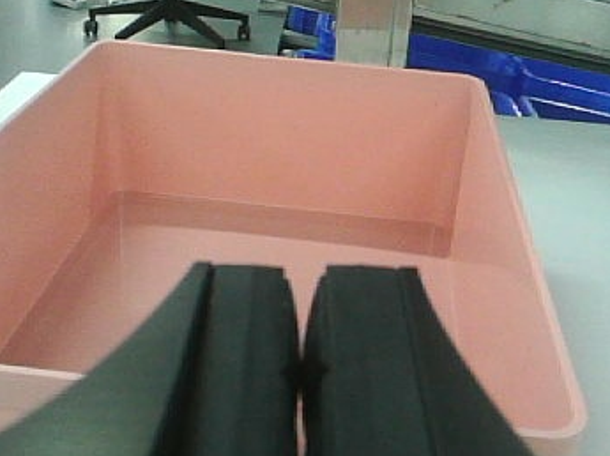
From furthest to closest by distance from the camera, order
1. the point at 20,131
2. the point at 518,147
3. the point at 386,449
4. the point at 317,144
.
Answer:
the point at 518,147
the point at 317,144
the point at 20,131
the point at 386,449

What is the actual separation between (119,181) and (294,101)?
125mm

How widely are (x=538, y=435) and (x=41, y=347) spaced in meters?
0.234

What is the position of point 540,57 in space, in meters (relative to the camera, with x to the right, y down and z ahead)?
(0.218, -0.159, 0.804)

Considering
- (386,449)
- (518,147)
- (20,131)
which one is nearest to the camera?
(386,449)

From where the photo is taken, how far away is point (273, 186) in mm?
553

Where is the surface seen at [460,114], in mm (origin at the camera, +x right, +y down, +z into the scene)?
(93, -68, 521)

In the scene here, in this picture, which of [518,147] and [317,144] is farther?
[518,147]

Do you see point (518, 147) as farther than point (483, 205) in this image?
Yes

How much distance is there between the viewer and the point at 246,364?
0.306ft

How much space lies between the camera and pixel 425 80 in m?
0.513

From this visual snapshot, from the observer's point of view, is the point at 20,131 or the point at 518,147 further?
the point at 518,147

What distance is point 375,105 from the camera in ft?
1.704

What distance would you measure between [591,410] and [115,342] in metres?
0.229

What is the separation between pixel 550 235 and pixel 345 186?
5.10 inches

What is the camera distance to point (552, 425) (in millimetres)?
295

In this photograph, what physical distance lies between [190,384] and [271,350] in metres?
0.011

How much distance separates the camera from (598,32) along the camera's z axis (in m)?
0.762

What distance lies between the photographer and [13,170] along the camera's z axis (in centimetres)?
40.8

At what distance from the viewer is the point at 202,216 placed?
54.0 centimetres

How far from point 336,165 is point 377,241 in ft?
0.176

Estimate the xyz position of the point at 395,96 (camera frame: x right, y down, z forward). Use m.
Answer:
(0.054, -0.079, 0.516)

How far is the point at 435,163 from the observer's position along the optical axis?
1.768 ft
